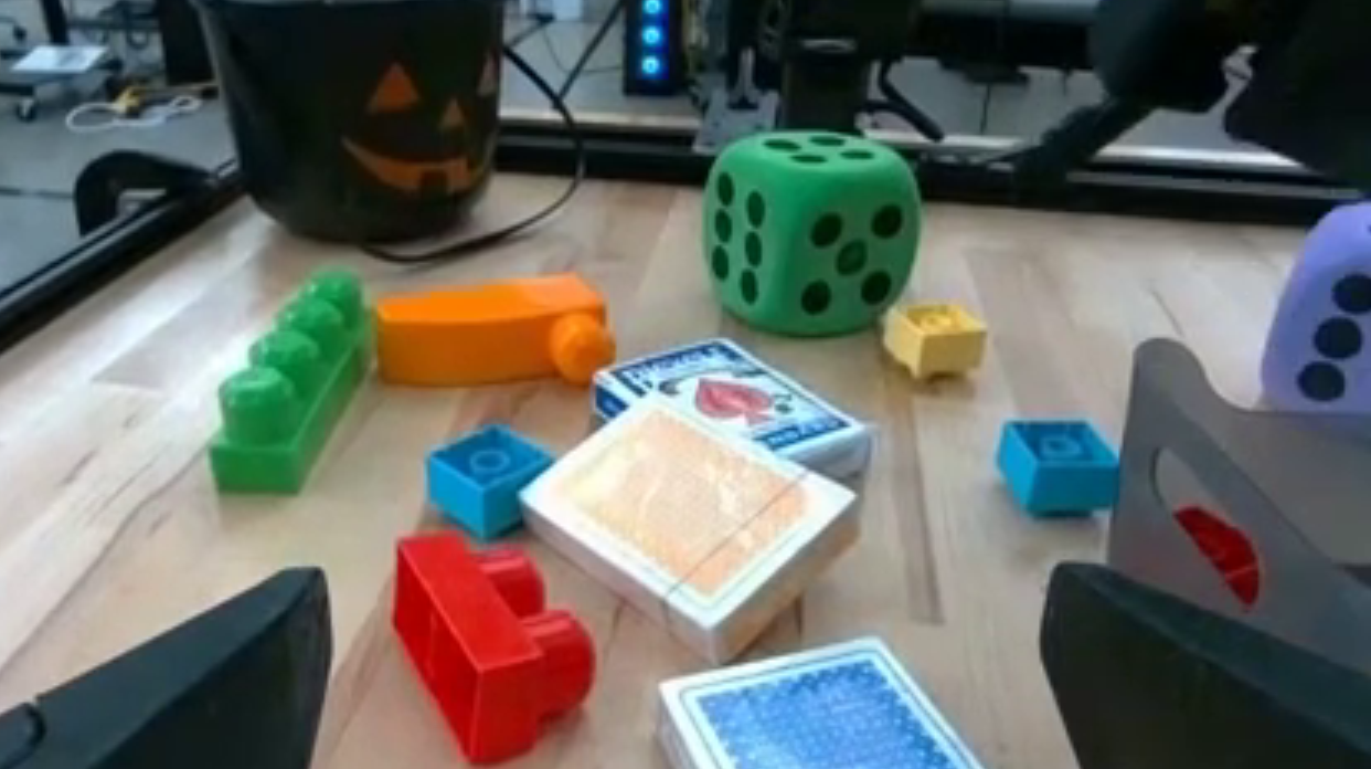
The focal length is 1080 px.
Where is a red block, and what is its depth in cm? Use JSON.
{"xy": [495, 648], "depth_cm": 28.2}
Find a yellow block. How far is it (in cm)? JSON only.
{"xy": [938, 336], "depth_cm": 47.5}
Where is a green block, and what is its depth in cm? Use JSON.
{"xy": [286, 389], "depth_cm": 39.2}
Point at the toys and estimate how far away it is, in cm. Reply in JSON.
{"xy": [687, 611], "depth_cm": 31.5}
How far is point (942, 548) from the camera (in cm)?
37.2
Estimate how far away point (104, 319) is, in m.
0.53
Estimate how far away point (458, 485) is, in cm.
37.0
